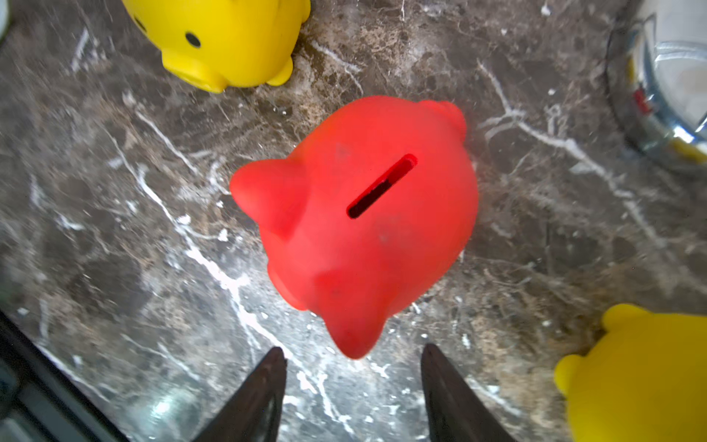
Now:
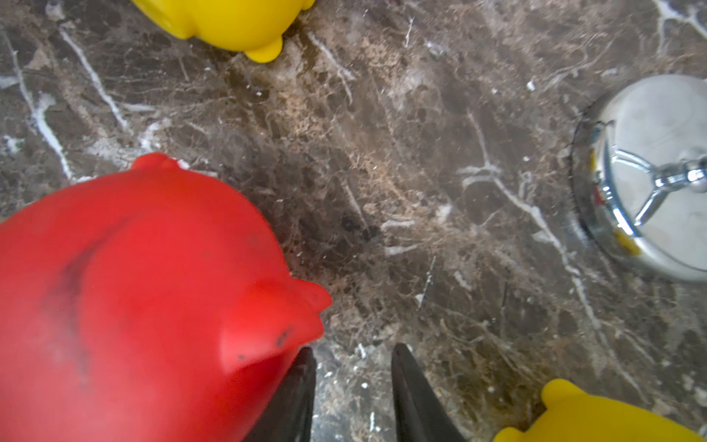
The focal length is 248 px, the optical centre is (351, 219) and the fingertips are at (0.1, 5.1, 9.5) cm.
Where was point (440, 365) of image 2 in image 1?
[491, 309]
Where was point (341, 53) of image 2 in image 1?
[344, 50]
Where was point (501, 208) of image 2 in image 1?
[531, 150]
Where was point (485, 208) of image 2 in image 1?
[513, 155]
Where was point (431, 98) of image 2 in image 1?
[438, 63]
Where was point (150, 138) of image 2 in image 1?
[215, 175]
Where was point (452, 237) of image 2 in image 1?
[483, 192]
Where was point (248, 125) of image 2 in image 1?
[282, 142]
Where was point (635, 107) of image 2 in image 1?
out of view
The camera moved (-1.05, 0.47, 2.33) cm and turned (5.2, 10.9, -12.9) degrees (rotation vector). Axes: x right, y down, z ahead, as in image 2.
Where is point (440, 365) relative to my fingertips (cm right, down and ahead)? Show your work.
Match in image 1: (491, 309)
Lens distortion: small
Without the rotation = (491, 309) rotated by (-5.2, -10.9, 12.9) degrees = (414, 351)
Parallax in x = 414 - 440 = -26 px
Pixels from centre = 414 - 351 = 63 px
Depth = (focal length · move right - pixels from centre · move ahead) / parallax = (248 · (-1.05) - 63 · 2.33) / (-26) = (-260.4 - 146.79) / (-26) = -407.19 / (-26) = 15.7 cm
Right of the camera ≈ 5.6 cm
Down from the camera ≈ 8.6 cm
From the fingertips = (right, down, depth) - fingertips = (5.6, 8.6, 15.7) - (0.1, 5.1, 9.5) = (5.5, 3.5, 6.2) cm
Between the fingers? no
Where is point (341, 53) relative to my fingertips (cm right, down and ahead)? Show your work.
Match in image 1: (344, 50)
Lens distortion: small
Without the rotation = (344, 50) rotated by (-5.2, -10.9, 12.9) degrees = (332, 77)
Parallax in y = 77 - 53 = 24 px
Pixels from centre = 77 - 219 = -142 px
Depth = (focal length · move down - pixels from centre · move ahead) / parallax = (248 · 0.47 - (-142) · 2.33) / 24 = (116.56 - (-330.86)) / 24 = 447.42 / 24 = 18.6 cm
Right of the camera ≈ -0.8 cm
Down from the camera ≈ -11.6 cm
From the fingertips = (right, down, depth) - fingertips = (-0.8, -11.6, 18.6) - (0.1, 5.1, 9.5) = (-0.9, -16.7, 9.1) cm
Between the fingers? no
